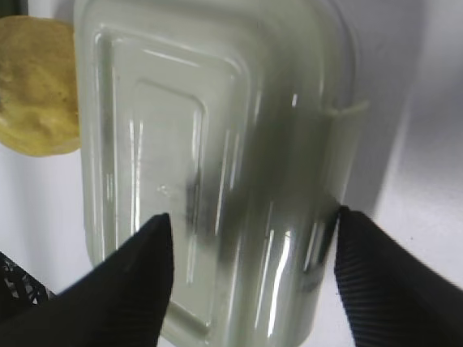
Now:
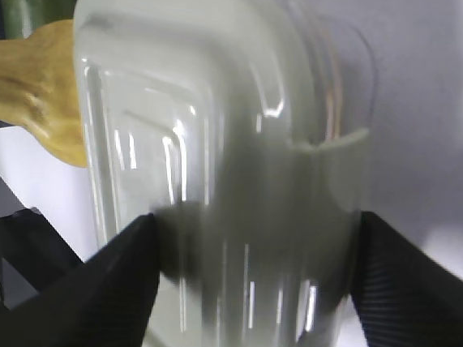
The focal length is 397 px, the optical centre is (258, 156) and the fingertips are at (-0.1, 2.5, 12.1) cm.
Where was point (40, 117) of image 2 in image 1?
out of view
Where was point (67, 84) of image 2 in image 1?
[26, 73]
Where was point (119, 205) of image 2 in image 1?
[121, 170]
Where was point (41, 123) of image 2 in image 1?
[0, 112]
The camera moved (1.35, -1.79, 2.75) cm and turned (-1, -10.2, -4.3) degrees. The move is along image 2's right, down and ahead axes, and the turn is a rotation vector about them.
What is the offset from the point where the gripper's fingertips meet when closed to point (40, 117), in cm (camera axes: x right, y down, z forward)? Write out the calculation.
In image 1: out of view, so can't triangulate
Depth ≈ 18.5 cm
Right of the camera ≈ -10.0 cm
Down from the camera ≈ -1.8 cm
Offset = (right, down, depth) - fingertips = (-10.0, -1.8, 18.5) - (-0.1, 2.5, 12.1) = (-9.9, -4.3, 6.4) cm
If I closed now, would that point be between the fingertips? no
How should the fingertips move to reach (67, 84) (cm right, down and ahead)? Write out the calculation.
In image 1: (26, 73)
Lens distortion: small
With the camera's turn undone = (26, 73) rotated by (1, 10.2, 4.3) degrees = (118, 59)
Disparity in x = 118 - 67 = 51 px
Pixels from centre = 118 - 258 = -140 px
Depth = (focal length · move right - pixels from centre · move ahead) / disparity = (397 · 1.35 - (-140) · 2.75) / 51 = (535.95 - (-385)) / 51 = 920.95 / 51 = 18.1 cm
Right of the camera = (x - centre x) · depth / focal length = (67 - 258) · 18.1 / 397 = -8.7 cm
Down from the camera = (y - centre y) · depth / focal length = (84 - 156) · 18.1 / 397 = -3.3 cm
Offset = (right, down, depth) - fingertips = (-8.7, -3.3, 18.1) - (-0.1, 2.5, 12.1) = (-8.6, -5.8, 6.0) cm
If I closed now, would that point be between the fingertips? no
